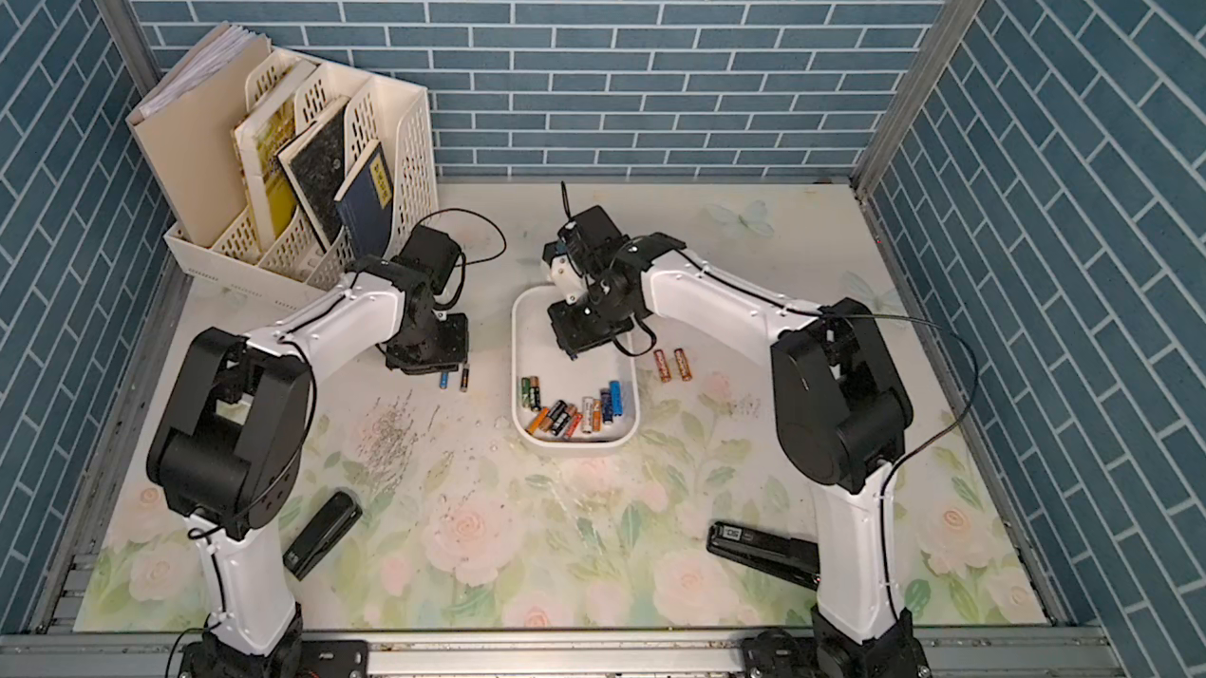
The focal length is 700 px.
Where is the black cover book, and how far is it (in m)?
(313, 163), 0.993 m
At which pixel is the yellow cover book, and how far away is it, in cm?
(270, 194), 99.6 cm
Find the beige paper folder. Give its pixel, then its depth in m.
(185, 122), 0.906 m
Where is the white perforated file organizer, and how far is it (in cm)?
(335, 158), 101.9 cm
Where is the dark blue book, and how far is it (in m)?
(368, 198), 1.042 m
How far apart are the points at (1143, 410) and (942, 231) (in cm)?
38.7
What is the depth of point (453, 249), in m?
0.820
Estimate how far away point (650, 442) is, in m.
0.932
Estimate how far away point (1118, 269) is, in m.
0.759
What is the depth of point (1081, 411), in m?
0.805
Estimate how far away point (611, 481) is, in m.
0.893
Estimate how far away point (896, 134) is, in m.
1.183
